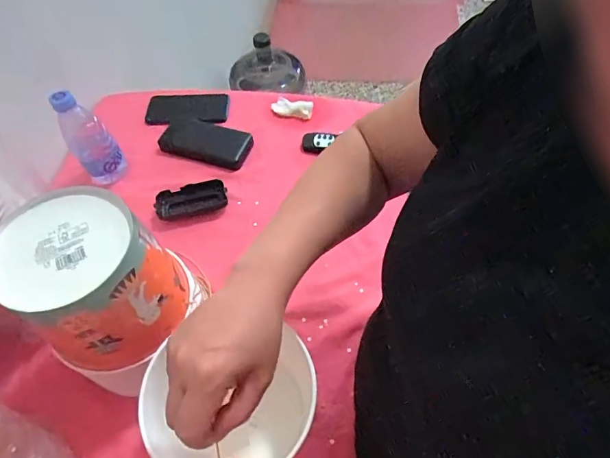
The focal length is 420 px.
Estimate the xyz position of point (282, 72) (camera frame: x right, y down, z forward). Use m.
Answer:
(-0.080, -0.547, 1.470)

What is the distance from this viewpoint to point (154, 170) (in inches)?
27.85

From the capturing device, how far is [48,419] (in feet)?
1.642

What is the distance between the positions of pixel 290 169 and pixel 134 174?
0.863 feet

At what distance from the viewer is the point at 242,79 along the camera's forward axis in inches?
57.22

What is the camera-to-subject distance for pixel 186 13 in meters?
0.828

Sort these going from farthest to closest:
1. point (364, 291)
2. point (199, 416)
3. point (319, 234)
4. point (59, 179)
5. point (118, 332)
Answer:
point (59, 179), point (364, 291), point (118, 332), point (319, 234), point (199, 416)

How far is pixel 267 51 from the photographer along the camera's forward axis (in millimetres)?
1402

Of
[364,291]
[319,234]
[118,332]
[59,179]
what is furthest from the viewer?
[59,179]

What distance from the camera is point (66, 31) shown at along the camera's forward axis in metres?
0.837

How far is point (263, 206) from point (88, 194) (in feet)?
0.987

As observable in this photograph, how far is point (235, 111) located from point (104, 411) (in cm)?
52.1

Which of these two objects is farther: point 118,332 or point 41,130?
point 41,130

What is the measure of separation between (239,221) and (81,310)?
0.322m

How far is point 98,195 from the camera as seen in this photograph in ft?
1.360

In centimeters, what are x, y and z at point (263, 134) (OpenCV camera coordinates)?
(-7.4, -16.7, 74.7)

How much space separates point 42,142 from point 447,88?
572 millimetres

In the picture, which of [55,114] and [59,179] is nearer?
[55,114]

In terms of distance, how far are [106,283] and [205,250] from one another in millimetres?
281

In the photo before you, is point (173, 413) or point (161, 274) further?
point (161, 274)

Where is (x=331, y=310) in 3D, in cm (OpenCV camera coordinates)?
(3.6, 11.1, 57.4)

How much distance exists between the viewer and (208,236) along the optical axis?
0.647m

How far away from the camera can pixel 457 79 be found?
330 mm
